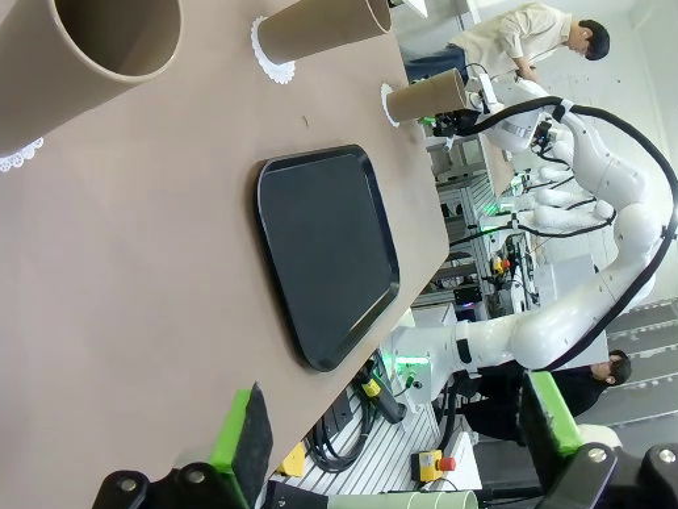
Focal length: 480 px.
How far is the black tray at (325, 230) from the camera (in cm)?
63.9
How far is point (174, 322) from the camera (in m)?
0.369
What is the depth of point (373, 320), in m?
0.696
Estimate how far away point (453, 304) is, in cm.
276.7
